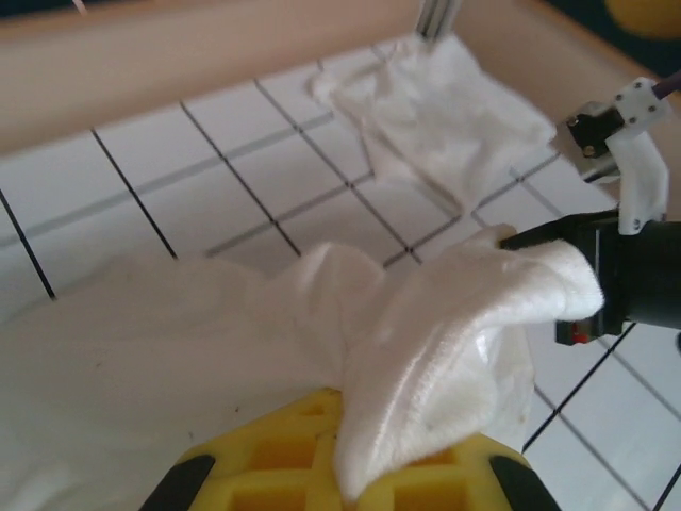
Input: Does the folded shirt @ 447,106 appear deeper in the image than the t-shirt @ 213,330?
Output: Yes
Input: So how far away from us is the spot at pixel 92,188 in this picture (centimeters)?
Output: 40.7
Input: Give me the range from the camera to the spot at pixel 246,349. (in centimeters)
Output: 34.2
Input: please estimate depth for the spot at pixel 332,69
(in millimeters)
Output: 575
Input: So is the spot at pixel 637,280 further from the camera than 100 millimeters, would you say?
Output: Yes
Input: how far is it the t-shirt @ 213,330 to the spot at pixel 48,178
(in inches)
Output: 9.1
